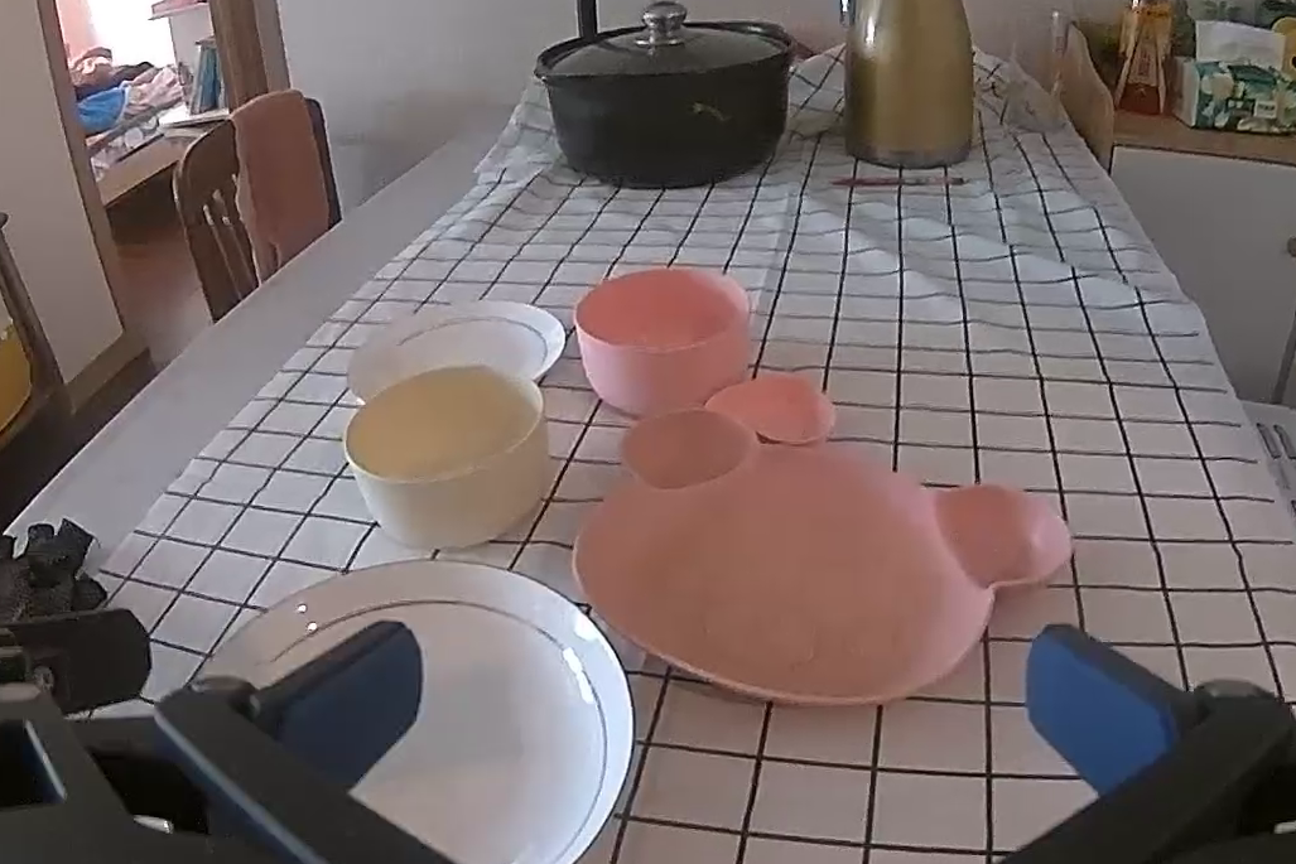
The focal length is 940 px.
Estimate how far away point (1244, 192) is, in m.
0.971
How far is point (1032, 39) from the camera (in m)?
1.147
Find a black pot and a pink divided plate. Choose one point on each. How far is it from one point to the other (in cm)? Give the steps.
Black pot: at (661, 101), depth ≈ 85.7 cm
Pink divided plate: at (788, 574), depth ≈ 45.6 cm
Offset in the image plane ≈ 38.5 cm
Depth offset = 85.7 − 45.6 = 40.1 cm
Straight-line distance = √(offset in the image plane² + depth offset²) = √(38.5² + 40.1²) = 55.6 cm
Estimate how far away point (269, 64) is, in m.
2.777
